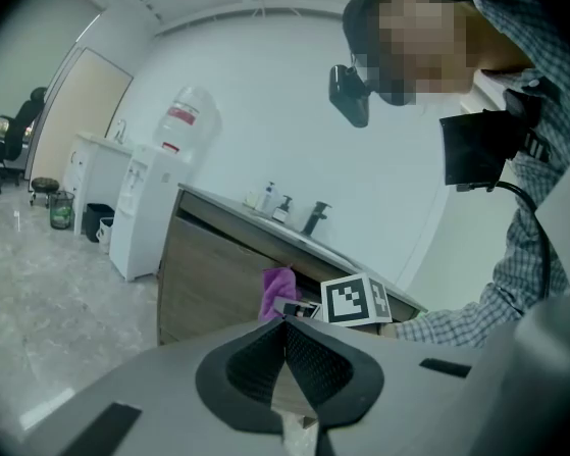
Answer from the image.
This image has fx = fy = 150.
What distance is the spot at pixel (x=171, y=125) from the camera at? Give it in millimeters.
=> About 704 mm
Between the spot at pixel (x=339, y=118) and the spot at pixel (x=204, y=312), which is further from where the shot was taken?
=> The spot at pixel (x=339, y=118)
How much farther from the camera is the spot at pixel (x=291, y=212) than the spot at pixel (x=177, y=237)? Give it in millimeters.
=> About 437 mm
What's the as-the-crow-flies distance from the spot at pixel (x=339, y=118) to the spot at pixel (x=291, y=212)? Give it in millimeters.
=> About 627 mm
So how far away from us is the spot at pixel (x=367, y=165) in this picture? Give it in millimeters.
=> About 776 mm
